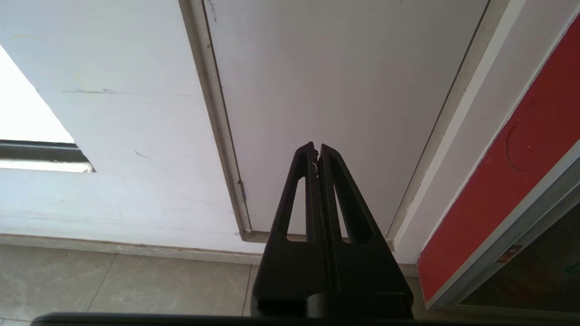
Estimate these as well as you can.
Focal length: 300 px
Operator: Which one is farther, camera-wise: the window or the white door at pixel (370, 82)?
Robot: the window
